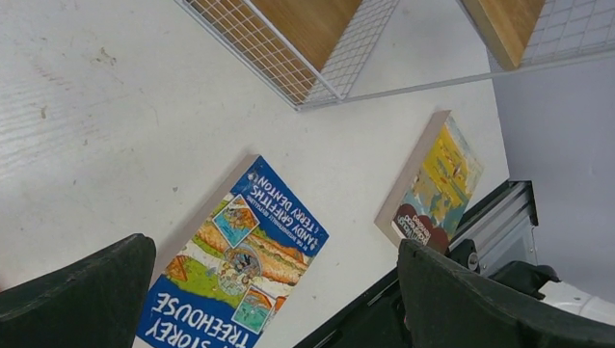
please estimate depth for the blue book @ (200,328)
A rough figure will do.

372 millimetres

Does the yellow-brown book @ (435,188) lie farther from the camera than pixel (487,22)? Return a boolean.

true

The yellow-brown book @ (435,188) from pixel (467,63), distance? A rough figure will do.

223 millimetres

